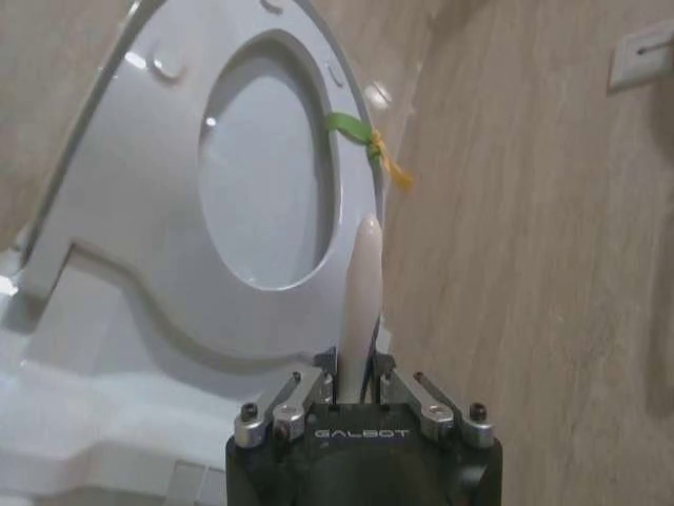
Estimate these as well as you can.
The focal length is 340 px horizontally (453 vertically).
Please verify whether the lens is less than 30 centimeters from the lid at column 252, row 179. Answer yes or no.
No.
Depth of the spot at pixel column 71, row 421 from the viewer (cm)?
31.0 centimeters.
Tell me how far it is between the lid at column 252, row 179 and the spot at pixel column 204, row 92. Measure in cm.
12.6 centimeters.
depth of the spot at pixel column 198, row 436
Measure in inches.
14.9 inches.
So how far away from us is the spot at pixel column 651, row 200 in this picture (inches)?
22.5 inches.
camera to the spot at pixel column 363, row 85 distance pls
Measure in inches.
40.5 inches.
